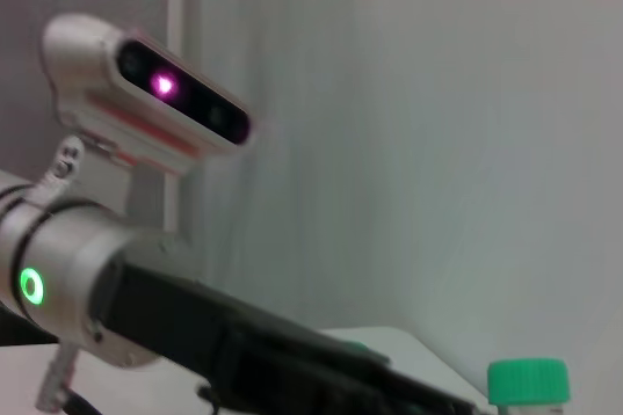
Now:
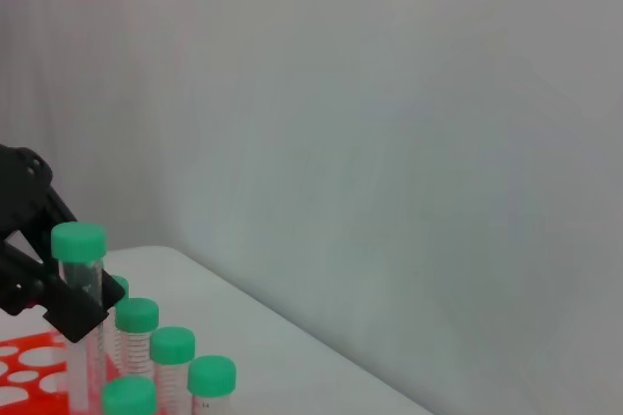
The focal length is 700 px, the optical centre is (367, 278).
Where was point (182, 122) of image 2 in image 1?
[438, 217]
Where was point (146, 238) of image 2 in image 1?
[381, 316]
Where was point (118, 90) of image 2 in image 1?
[376, 178]
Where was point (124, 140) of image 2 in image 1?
[374, 223]
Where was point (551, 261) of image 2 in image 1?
out of view
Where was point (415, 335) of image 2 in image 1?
out of view
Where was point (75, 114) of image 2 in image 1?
[329, 191]
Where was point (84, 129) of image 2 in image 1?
[334, 206]
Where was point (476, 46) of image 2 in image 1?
out of view
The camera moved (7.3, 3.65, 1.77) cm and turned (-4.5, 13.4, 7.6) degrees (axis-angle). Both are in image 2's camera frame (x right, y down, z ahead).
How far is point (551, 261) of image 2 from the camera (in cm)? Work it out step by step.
Same point in image 1: out of view, so can't triangulate
Estimated depth ≈ 40.1 cm
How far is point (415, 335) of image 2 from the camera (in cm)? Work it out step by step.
Same point in image 1: out of view, so can't triangulate
Estimated depth ≈ 49.3 cm
